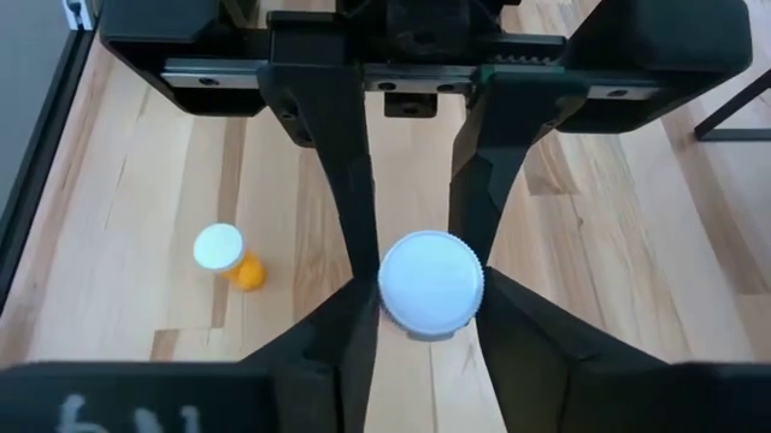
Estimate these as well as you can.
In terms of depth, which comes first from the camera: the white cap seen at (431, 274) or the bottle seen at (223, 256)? Of the white cap seen at (431, 274) and the bottle seen at (223, 256), the lower depth value goes to the white cap.
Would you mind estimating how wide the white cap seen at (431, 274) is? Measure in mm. Measured across, the white cap seen at (431, 274) comes to 25 mm.
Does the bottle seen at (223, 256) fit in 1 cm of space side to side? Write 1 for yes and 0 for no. 0
